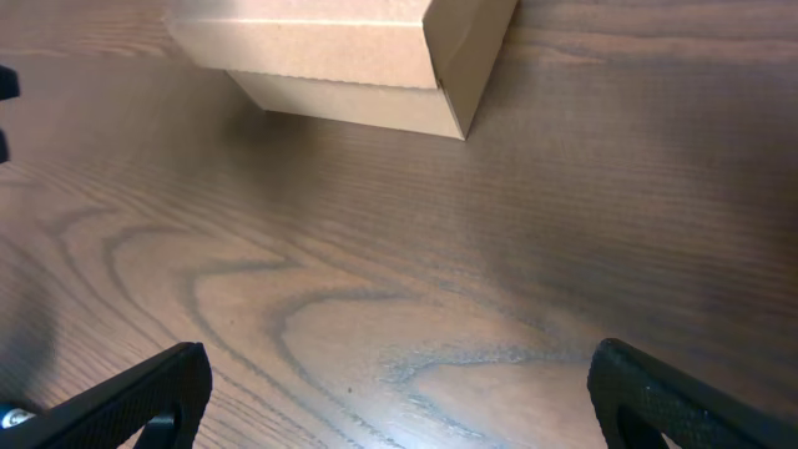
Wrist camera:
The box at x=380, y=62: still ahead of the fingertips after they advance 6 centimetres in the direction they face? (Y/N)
Y
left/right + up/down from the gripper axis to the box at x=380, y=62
left 0.9 centimetres / up 5.9 centimetres
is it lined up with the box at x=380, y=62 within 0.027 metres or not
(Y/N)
N
